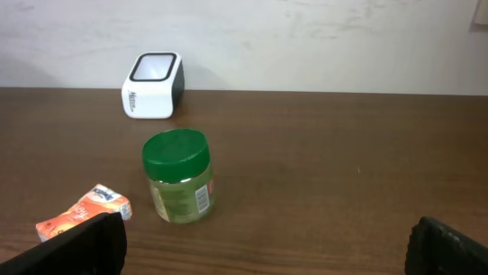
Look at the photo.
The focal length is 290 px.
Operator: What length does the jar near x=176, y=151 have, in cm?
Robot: approx. 10.0 centimetres
